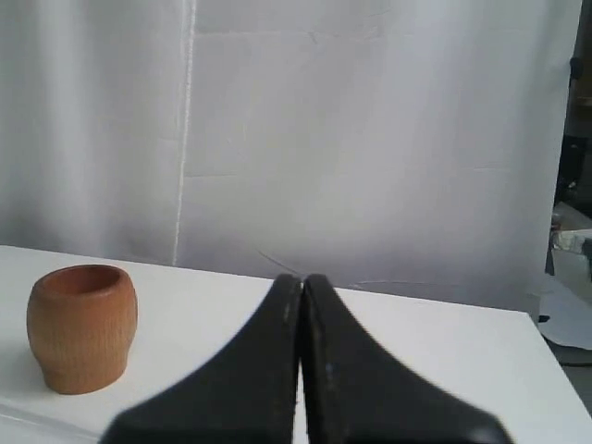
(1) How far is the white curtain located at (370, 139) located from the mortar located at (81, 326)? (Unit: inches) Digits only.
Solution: 21.0
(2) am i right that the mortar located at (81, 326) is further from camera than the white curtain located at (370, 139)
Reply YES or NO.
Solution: NO
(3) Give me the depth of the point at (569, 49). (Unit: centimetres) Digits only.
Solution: 71.2
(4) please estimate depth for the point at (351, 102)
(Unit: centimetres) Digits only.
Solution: 77.8
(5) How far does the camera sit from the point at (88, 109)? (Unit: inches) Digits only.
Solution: 32.7
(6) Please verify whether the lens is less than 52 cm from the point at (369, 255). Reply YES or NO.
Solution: NO
